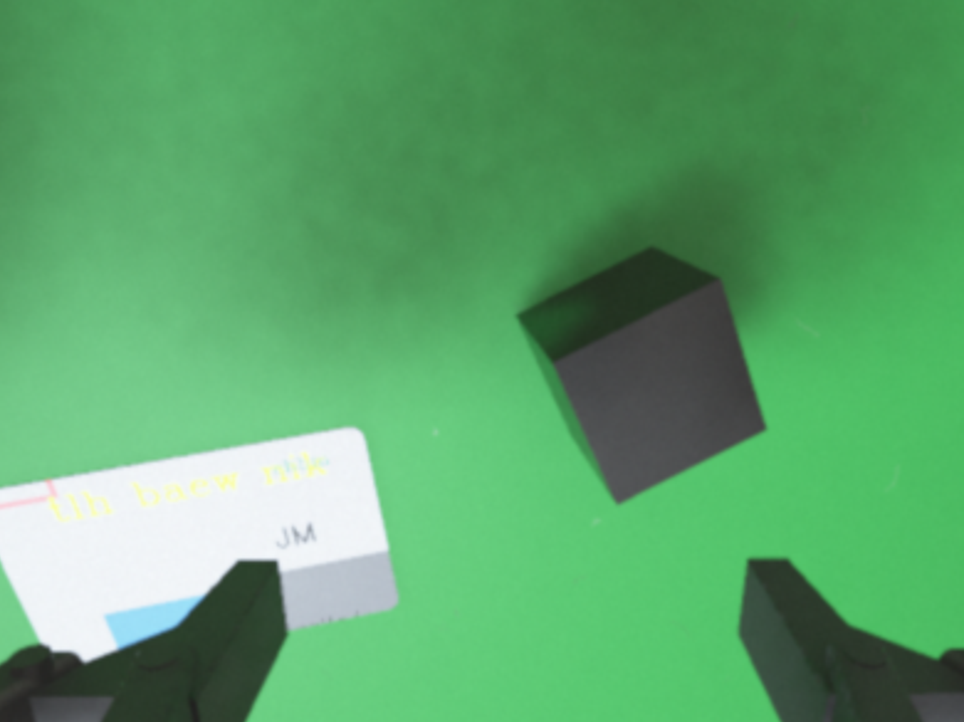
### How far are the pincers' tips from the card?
9.8cm

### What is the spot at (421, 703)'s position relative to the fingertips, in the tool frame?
2.7cm left; 8.2cm down; 7.3cm forward

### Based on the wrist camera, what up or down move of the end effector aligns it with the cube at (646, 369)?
2.7cm up

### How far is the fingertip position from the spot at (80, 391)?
10.9cm

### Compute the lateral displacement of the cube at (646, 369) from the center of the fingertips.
2.6cm right

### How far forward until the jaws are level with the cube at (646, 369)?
3.9cm

